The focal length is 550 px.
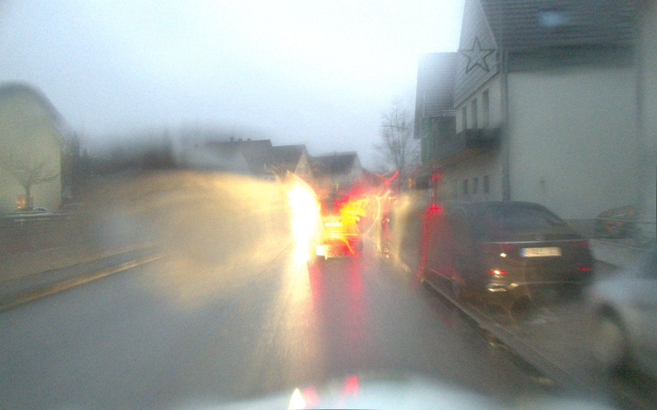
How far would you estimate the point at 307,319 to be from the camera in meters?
7.33

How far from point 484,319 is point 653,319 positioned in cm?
332

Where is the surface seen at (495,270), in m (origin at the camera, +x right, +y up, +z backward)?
(2.20, -0.89, -7.54)

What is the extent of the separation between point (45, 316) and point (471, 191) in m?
18.9

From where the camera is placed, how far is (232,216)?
1173 inches

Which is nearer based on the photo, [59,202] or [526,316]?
[526,316]

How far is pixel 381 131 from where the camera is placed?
25546mm

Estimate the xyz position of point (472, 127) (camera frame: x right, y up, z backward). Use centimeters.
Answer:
(580, 295, -2311)

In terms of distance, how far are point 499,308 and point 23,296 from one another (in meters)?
6.92

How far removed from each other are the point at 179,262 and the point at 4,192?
3205 centimetres

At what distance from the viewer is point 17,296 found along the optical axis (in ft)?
26.5

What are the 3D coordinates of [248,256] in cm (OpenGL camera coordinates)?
(-242, -148, -1558)

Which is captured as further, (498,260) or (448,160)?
(448,160)

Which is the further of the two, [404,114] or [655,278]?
[404,114]

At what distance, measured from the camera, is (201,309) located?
792 centimetres

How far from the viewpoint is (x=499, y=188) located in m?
19.5

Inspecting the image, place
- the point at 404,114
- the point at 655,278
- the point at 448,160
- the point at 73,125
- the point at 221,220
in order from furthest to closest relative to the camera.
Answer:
1. the point at 73,125
2. the point at 448,160
3. the point at 221,220
4. the point at 404,114
5. the point at 655,278

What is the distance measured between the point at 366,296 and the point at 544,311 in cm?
277

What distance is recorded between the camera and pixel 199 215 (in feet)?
76.5

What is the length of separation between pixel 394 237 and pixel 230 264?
7.24 m

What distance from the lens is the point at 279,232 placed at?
16117 mm

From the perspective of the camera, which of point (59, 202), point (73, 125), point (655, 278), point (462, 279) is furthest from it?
point (73, 125)

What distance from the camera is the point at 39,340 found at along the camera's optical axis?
20.4ft
